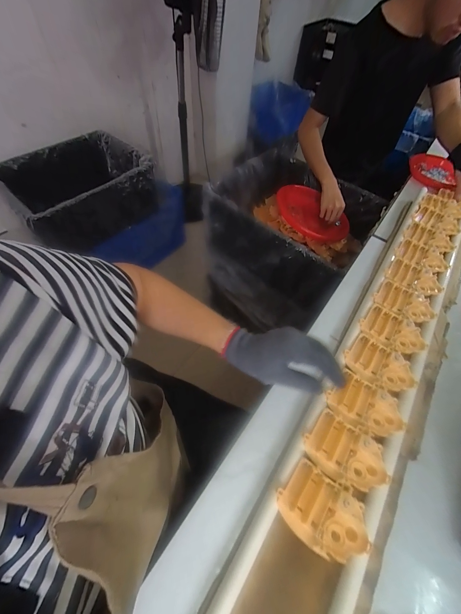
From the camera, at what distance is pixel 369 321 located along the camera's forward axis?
434mm

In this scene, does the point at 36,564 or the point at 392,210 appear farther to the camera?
the point at 392,210

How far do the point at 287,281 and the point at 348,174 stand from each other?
852 mm

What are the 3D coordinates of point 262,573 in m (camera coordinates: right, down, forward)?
(0.036, 0.303, 0.281)

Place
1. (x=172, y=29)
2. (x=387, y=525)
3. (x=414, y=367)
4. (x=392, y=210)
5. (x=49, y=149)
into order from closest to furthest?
(x=387, y=525) → (x=414, y=367) → (x=392, y=210) → (x=49, y=149) → (x=172, y=29)

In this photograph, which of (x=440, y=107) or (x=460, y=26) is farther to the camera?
(x=440, y=107)

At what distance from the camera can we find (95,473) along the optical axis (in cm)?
17.7

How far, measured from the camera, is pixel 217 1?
44.94 inches

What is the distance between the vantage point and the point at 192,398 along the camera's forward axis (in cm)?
52.5

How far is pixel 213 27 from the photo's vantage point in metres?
1.29

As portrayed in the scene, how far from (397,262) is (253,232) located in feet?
1.33

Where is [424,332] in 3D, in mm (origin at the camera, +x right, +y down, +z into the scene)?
(338, 44, 432)

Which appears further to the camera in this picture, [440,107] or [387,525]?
[440,107]

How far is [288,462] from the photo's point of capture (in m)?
0.32

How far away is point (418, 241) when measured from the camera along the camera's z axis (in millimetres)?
555

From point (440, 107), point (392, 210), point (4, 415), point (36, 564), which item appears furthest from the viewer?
point (440, 107)

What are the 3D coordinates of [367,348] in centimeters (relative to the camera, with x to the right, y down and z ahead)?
(22.4, 6.8, 40.4)

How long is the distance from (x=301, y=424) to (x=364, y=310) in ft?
0.78

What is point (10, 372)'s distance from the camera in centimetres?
14.0

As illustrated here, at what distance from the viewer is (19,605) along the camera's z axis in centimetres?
15.2

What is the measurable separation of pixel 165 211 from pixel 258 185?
1.521ft

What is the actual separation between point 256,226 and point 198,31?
1.31 m

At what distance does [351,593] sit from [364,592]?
0.02 metres
